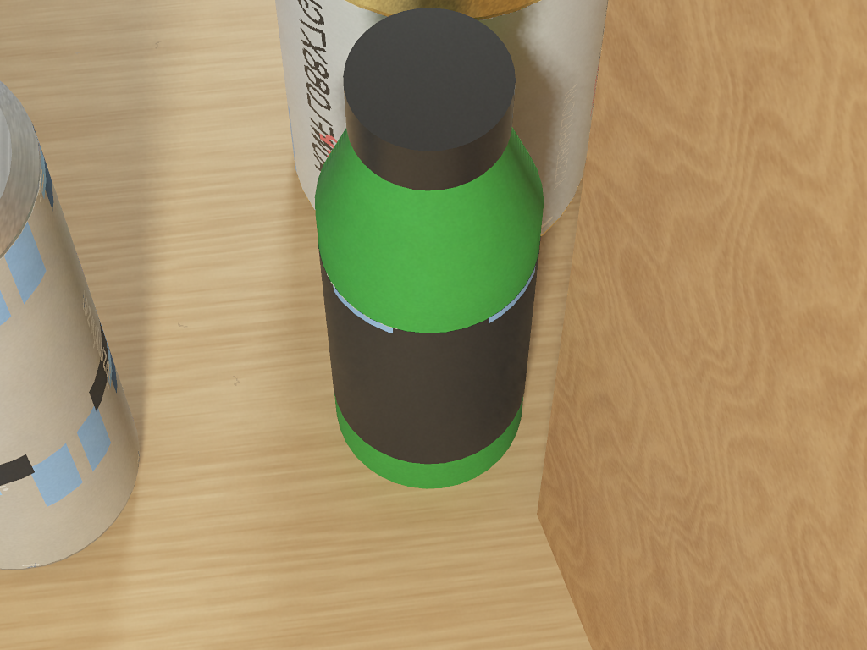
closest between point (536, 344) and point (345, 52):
Point (345, 52)
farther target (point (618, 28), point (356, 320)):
Point (356, 320)
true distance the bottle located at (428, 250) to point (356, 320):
3.4 cm
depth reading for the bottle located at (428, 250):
34.6 cm
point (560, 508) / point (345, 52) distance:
10.7 cm
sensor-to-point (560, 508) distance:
40.6 cm
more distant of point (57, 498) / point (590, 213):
Point (57, 498)
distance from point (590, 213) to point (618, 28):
5.1 cm
